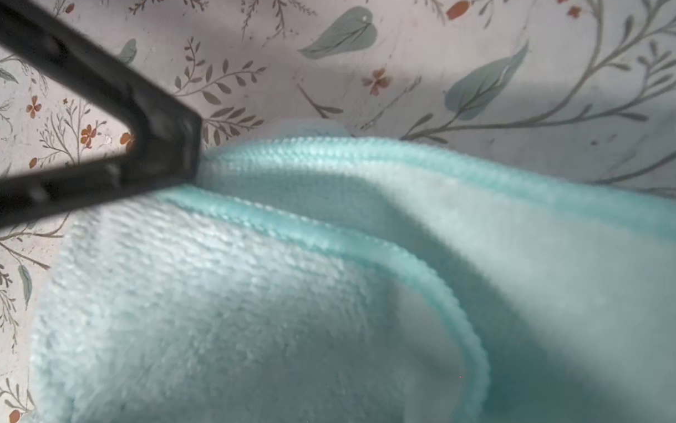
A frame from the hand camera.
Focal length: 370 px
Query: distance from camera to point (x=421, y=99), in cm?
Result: About 16.0 cm
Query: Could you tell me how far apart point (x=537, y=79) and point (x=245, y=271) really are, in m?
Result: About 0.129 m
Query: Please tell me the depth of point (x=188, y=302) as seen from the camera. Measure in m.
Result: About 0.074 m
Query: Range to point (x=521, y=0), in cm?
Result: About 15.8 cm
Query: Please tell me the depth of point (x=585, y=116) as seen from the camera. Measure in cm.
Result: About 14.7 cm
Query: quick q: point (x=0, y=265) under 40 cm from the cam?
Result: Yes
